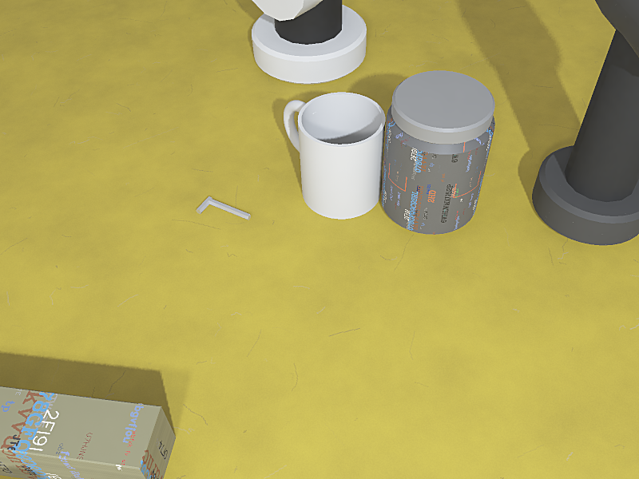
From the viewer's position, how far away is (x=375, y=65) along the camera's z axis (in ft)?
2.325

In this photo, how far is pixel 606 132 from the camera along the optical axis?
0.467 meters

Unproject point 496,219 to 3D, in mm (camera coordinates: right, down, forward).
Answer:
(155, -17, 547)

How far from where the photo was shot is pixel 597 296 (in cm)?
49.0

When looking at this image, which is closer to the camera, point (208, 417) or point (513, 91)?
point (208, 417)

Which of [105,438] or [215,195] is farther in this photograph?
[215,195]

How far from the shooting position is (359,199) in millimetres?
538

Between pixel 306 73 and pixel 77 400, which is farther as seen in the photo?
pixel 306 73

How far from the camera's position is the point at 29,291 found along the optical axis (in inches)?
19.97

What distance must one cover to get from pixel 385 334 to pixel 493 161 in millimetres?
225

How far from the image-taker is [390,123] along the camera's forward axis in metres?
0.486

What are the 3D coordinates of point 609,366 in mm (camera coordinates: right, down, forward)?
(209, 91, 449)

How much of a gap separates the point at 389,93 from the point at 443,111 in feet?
0.720

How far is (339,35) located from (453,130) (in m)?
0.288

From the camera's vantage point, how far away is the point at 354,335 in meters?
0.472

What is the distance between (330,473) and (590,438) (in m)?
0.174

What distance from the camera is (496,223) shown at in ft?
1.785
